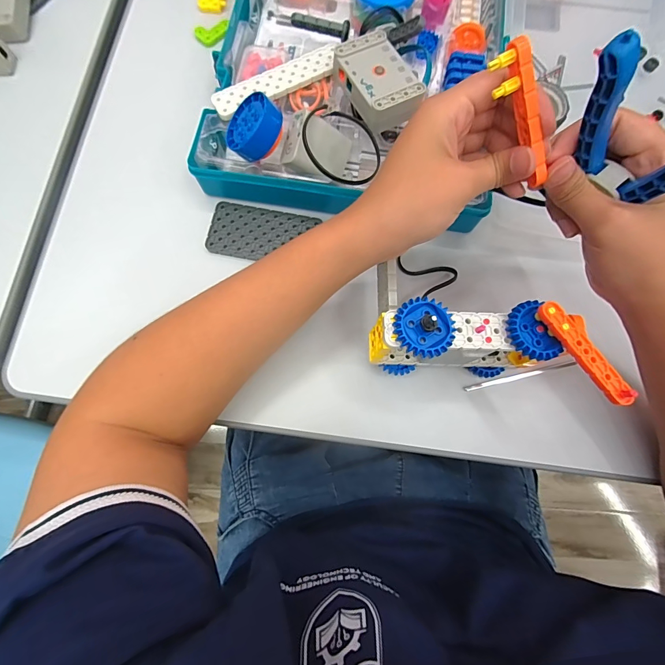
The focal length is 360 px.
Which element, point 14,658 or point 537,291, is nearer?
point 14,658

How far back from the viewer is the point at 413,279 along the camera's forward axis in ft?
1.08

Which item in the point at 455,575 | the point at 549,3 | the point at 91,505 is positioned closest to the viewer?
the point at 91,505

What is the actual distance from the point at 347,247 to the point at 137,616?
0.652 feet

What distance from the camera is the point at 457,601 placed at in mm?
241

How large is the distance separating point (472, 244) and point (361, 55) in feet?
0.62

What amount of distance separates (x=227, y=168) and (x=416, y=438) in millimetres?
285

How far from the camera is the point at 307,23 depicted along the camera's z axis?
0.34m

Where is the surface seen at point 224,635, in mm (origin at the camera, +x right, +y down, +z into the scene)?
(-40, 113, 135)

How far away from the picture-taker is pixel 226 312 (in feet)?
0.74

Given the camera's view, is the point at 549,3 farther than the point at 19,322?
Yes

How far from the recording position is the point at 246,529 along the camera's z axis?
425 millimetres

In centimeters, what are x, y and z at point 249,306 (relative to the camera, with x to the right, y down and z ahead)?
(-5.2, -1.6, 22.6)

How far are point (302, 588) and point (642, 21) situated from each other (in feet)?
1.92

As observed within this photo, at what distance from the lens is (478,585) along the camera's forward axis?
25.5cm

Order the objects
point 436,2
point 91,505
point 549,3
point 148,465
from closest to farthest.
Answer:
point 91,505
point 148,465
point 436,2
point 549,3

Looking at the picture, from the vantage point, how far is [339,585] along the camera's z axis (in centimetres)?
22.2

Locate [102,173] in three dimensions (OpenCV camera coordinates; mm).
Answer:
(-222, -153, 347)

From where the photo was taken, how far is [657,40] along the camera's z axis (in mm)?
367

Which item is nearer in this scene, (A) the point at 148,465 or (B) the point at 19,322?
(A) the point at 148,465

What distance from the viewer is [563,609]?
230 millimetres

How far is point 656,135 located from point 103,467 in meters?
0.35

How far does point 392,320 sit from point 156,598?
0.606ft
